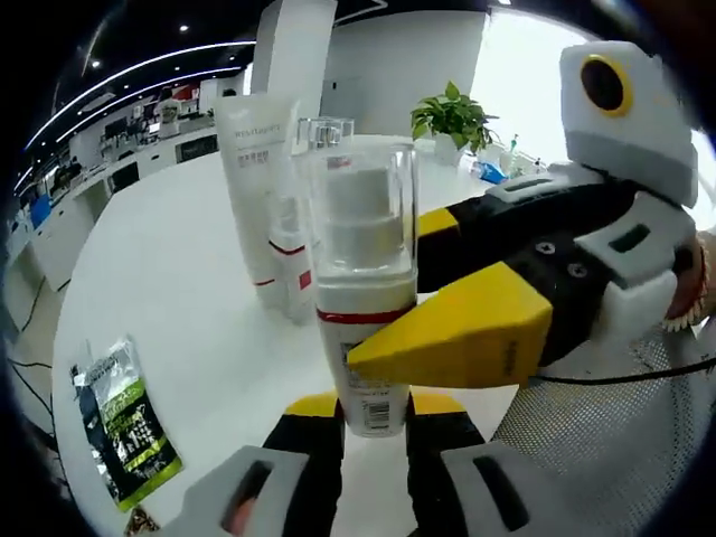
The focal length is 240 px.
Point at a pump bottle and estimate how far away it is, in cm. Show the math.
Pixel: (360, 280)
Edges: (313, 280), (417, 273)
Span in the image = sqrt((417 - 313)**2 + (280 - 273)**2) = 104 px
True span ~ 2.5 cm
Depth = focal length * true span / span in the image = 240 * 2.5 / 104 = 5.8 cm
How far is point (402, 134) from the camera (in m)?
2.289
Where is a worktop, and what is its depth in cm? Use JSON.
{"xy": [168, 291], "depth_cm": 20.7}
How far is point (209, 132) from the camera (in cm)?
165.8
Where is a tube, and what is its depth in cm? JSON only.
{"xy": [263, 179], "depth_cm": 14.1}
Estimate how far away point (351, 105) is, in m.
2.459
